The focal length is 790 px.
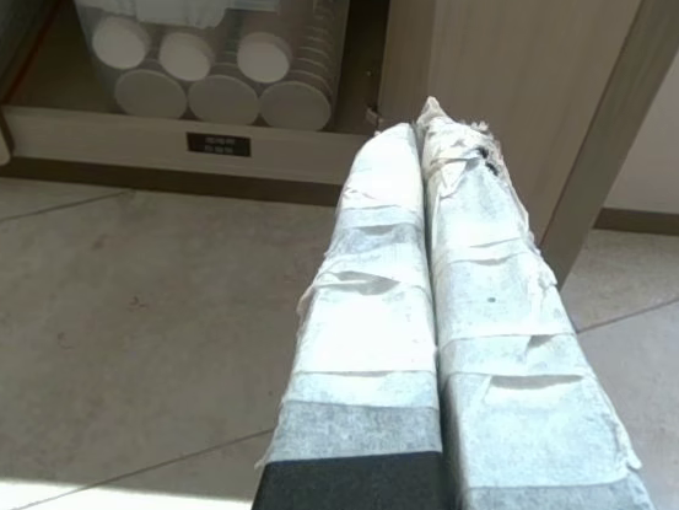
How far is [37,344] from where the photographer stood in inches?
32.30

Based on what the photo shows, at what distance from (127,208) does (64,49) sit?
219 mm

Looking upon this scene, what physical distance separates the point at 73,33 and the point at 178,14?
27.9 cm

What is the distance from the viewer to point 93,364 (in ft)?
2.656

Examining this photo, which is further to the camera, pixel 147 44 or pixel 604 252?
pixel 604 252

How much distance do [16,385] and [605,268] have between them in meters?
0.641

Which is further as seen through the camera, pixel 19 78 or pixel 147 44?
pixel 19 78

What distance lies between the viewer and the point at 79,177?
37.05 inches

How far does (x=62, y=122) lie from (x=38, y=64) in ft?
0.447

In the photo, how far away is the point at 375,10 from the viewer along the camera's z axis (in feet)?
2.921

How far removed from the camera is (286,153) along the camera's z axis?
2.836 ft

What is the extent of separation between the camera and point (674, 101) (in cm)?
75.5

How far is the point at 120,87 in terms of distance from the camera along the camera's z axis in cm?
85.6

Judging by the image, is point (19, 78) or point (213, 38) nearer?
point (213, 38)

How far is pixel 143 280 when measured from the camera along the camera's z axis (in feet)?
2.852

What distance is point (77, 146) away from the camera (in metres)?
0.887

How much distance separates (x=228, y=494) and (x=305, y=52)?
433 millimetres

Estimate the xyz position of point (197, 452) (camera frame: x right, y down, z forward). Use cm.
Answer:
(-13.2, 18.4, 76.0)

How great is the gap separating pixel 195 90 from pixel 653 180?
0.512 m

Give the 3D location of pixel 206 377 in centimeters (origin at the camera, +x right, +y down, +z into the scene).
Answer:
(-13.1, 12.2, 80.6)

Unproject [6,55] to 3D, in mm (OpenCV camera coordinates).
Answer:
(-388, -233, 910)
